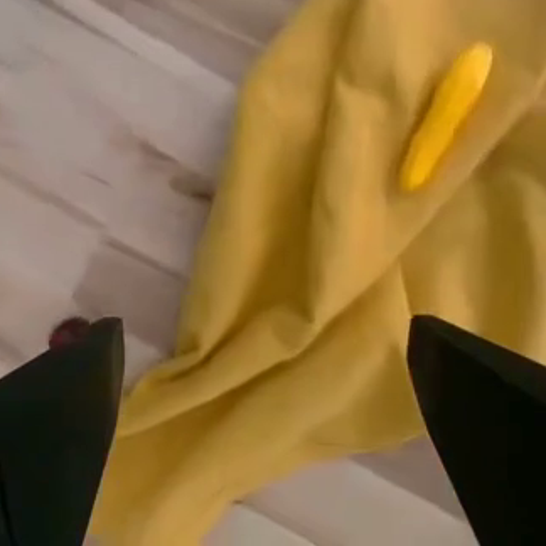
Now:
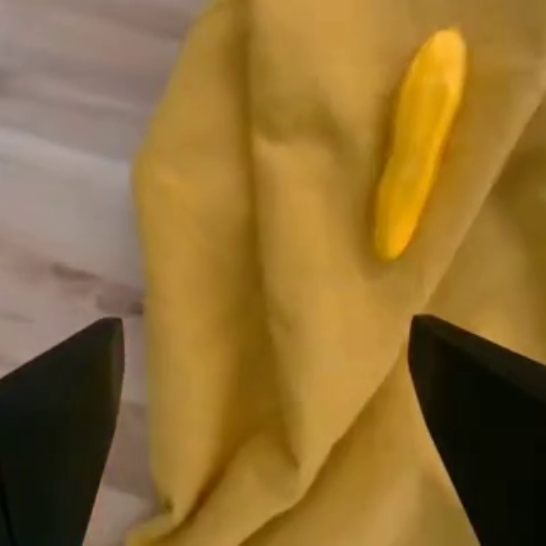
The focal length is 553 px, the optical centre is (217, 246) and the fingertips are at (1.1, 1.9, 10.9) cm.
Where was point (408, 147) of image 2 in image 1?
[440, 114]
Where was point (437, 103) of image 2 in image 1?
[467, 89]
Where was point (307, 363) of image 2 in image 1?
[336, 248]
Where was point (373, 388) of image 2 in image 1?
[373, 280]
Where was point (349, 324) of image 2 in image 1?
[369, 229]
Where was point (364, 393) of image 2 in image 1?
[367, 282]
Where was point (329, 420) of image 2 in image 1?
[339, 296]
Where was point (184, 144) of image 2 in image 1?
[286, 74]
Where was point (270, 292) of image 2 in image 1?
[321, 191]
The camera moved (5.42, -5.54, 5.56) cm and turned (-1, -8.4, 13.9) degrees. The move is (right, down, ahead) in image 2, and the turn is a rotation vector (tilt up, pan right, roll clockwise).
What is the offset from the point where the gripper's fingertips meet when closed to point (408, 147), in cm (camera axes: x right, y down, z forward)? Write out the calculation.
In image 1: (440, 114)
Lens distortion: small
Without the rotation = (440, 114) rotated by (1, 8.4, -13.9) degrees = (498, 30)
Parallax in y = 30 - 147 = -117 px
Pixels from centre = 30 - 246 = -216 px
Depth = (focal length × move down - pixels from centre × move ahead) / parallax = (553 × (-5.54) - (-216) × 5.56) / (-117) = (-3063.62 - (-1200.96)) / (-117) = -1862.66 / (-117) = 15.9 cm
Right of the camera = (x - centre x) × depth / focal length = (408 - 217) × 15.9 / 553 = 5.5 cm
Down from the camera = (y - centre y) × depth / focal length = (147 - 246) × 15.9 / 553 = -2.8 cm
Offset = (right, down, depth) - fingertips = (5.5, -2.8, 15.9) - (1.1, 1.9, 10.9) = (4.4, -4.7, 5.0) cm
Between the fingers? no
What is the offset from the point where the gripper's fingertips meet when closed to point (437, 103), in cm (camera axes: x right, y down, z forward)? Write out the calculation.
In image 1: (467, 89)
Lens distortion: small
Without the rotation = (467, 89) rotated by (1, 8.4, -13.9) degrees = (522, -4)
Parallax in y = -4 - 103 = -107 px
Pixels from centre = -4 - 246 = -250 px
Depth = (focal length × move down - pixels from centre × move ahead) / parallax = (553 × (-5.54) - (-250) × 5.56) / (-107) = (-3063.62 - (-1390)) / (-107) = -1673.62 / (-107) = 15.6 cm
Right of the camera = (x - centre x) × depth / focal length = (437 - 217) × 15.6 / 553 = 6.2 cm
Down from the camera = (y - centre y) × depth / focal length = (103 - 246) × 15.6 / 553 = -4.0 cm
Offset = (right, down, depth) - fingertips = (6.2, -4.0, 15.6) - (1.1, 1.9, 10.9) = (5.1, -5.9, 4.7) cm
Between the fingers? no
